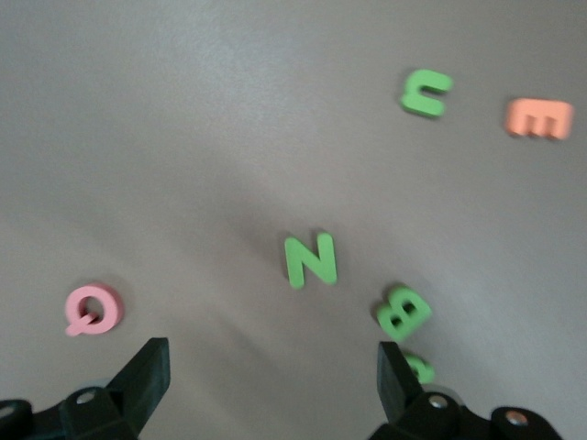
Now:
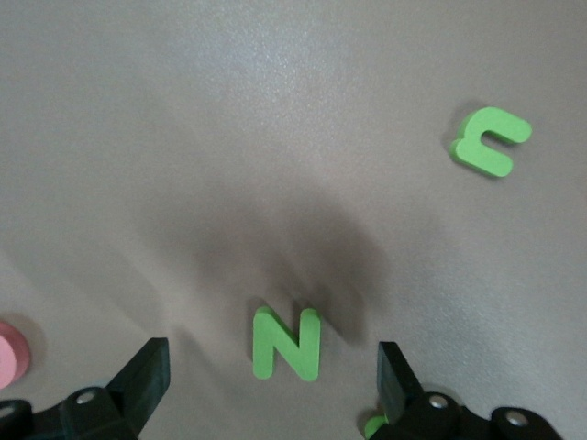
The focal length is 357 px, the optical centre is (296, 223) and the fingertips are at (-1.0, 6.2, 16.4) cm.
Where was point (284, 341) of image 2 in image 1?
[309, 257]
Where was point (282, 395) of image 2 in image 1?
[314, 298]
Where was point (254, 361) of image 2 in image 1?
[289, 275]
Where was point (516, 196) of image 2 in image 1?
[452, 128]
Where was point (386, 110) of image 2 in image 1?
[352, 83]
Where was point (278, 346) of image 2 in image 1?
[305, 260]
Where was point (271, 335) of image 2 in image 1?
[298, 254]
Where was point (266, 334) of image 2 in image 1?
[295, 253]
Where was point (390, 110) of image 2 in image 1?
[354, 82]
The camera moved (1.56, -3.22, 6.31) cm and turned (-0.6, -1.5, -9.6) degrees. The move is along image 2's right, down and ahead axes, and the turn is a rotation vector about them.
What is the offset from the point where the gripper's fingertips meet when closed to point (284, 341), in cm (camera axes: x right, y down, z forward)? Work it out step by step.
Match in image 1: (309, 257)
Lens distortion: small
Corrected for the turn = (309, 257) rotated by (0.6, 1.5, 9.6) degrees = (313, 256)
Parallax in y = 256 − 341 = -85 px
Pixels from centre = 256 − 223 = 33 px
Depth = (focal length × move down − pixels from centre × move ahead) / parallax = (357 × (-3.22) − 33 × 6.31) / (-85) = (-1149.54 − 208.23) / (-85) = -1357.77 / (-85) = 16.0 cm
Right of the camera = (x − centre x) × depth / focal length = (284 − 296) × 16.0 / 357 = -0.5 cm
Down from the camera = (y − centre y) × depth / focal length = (341 − 223) × 16.0 / 357 = 5.3 cm
From the fingertips = (right, down, depth) − fingertips = (-0.5, 5.3, 16.0) − (-1.0, 6.2, 16.4) = (0.5, -0.9, -0.4) cm
Between the fingers? yes
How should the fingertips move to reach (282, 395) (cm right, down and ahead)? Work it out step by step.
Match in image 1: (314, 298)
Lens distortion: small
Corrected for the turn = (314, 298) rotated by (0.6, 1.5, 9.6) degrees = (311, 297)
Parallax in y = 297 − 395 = -98 px
Pixels from centre = 297 − 223 = 74 px
Depth = (focal length × move down − pixels from centre × move ahead) / parallax = (357 × (-3.22) − 74 × 6.31) / (-98) = (-1149.54 − 466.94) / (-98) = -1616.48 / (-98) = 16.5 cm
Right of the camera = (x − centre x) × depth / focal length = (282 − 296) × 16.5 / 357 = -0.6 cm
Down from the camera = (y − centre y) × depth / focal length = (395 − 223) × 16.5 / 357 = 7.9 cm
From the fingertips = (right, down, depth) − fingertips = (-0.6, 7.9, 16.5) − (-1.0, 6.2, 16.4) = (0.4, 1.7, 0.1) cm
Between the fingers? maybe
